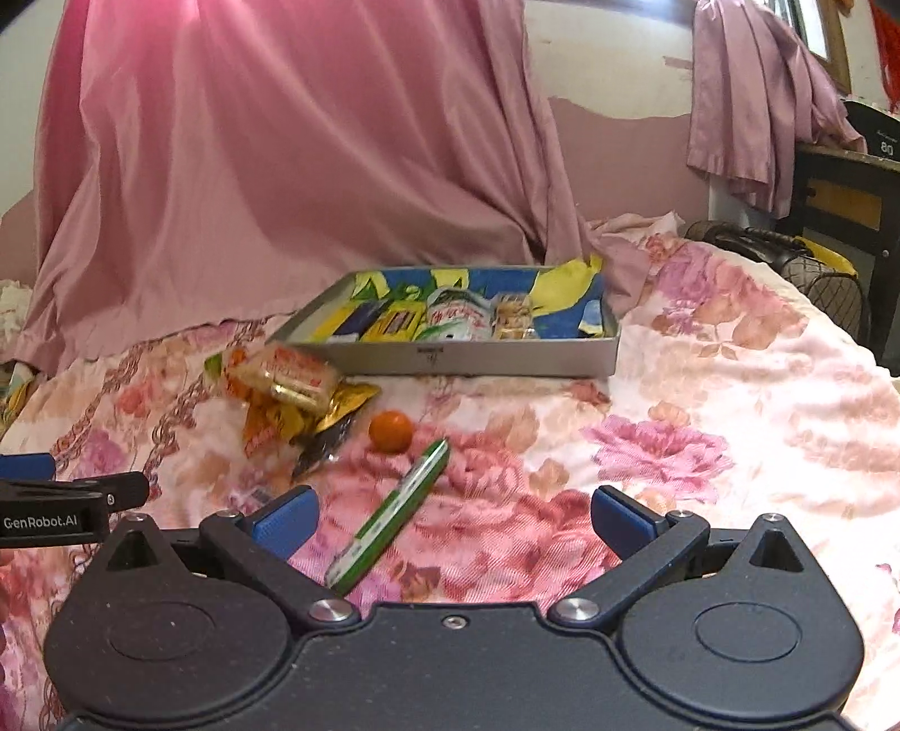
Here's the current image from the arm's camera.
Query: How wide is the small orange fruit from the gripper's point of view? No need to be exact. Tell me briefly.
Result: I'd say 3 cm.
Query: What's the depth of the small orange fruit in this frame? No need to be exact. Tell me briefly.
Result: I'd estimate 31 cm.
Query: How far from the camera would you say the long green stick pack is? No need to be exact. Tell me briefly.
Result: I'd estimate 25 cm.
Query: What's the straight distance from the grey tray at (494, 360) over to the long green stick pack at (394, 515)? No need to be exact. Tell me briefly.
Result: About 17 cm, straight-line.
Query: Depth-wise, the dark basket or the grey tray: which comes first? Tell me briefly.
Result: The nearer one is the grey tray.
